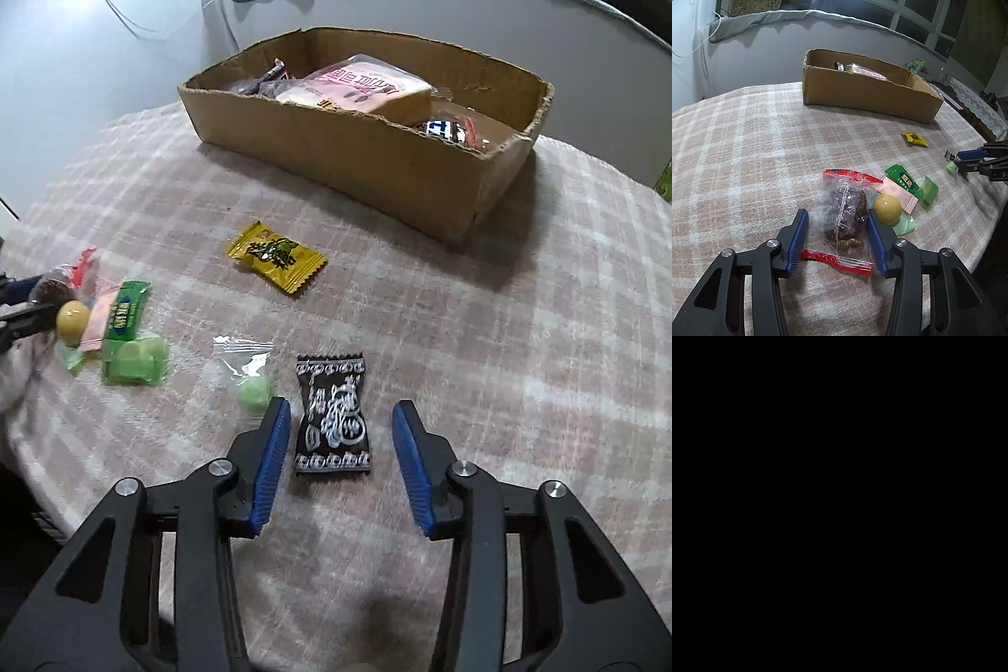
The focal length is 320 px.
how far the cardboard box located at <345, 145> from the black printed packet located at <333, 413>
12.6 centimeters

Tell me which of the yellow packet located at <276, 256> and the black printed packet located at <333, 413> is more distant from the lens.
The yellow packet

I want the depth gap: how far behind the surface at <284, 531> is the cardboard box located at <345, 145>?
2.8 centimeters

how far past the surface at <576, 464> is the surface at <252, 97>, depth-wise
3.6 centimeters

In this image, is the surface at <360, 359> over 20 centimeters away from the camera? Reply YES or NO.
NO

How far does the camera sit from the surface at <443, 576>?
9.5 centimeters

